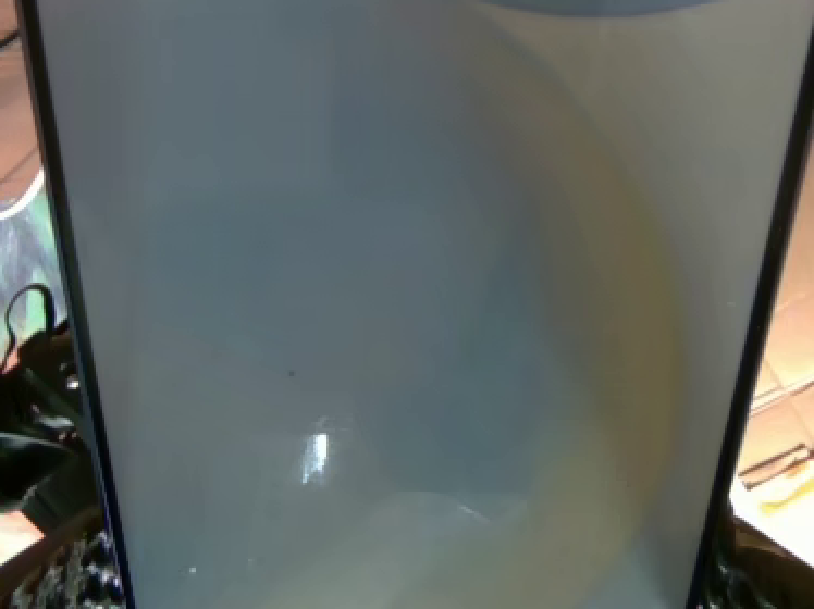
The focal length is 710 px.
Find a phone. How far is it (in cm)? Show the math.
Location: (425, 120)
Edge pixels: (68, 291), (773, 291)
Size in the image = 773 - 68 = 705 px
Physical size: about 7.4 cm
Depth = focal length * physical size / size in the image = 710 * 7.4 / 705 = 7.5 cm
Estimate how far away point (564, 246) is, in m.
0.074
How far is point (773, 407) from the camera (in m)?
0.958
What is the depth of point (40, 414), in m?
0.461
